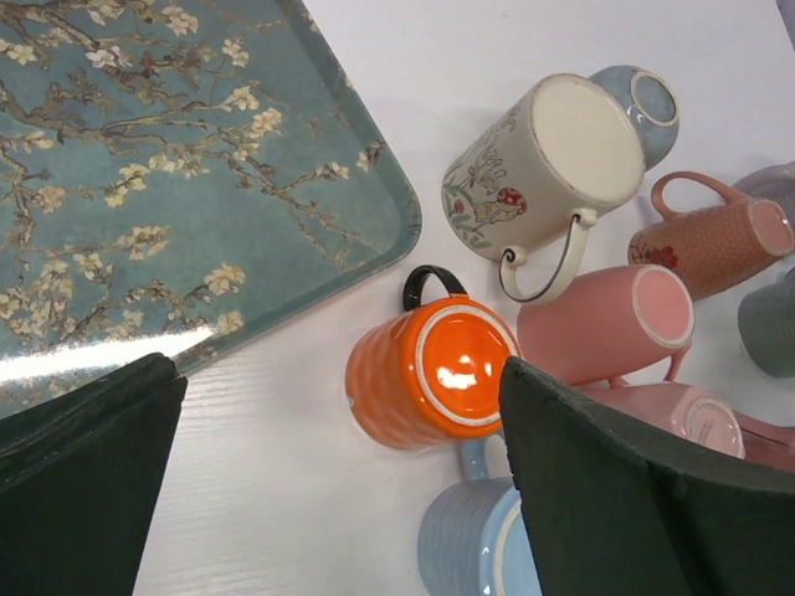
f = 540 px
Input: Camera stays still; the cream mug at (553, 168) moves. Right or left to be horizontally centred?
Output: left
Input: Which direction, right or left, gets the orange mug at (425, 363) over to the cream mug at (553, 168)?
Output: right
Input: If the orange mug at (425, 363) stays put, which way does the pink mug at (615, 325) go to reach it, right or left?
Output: left
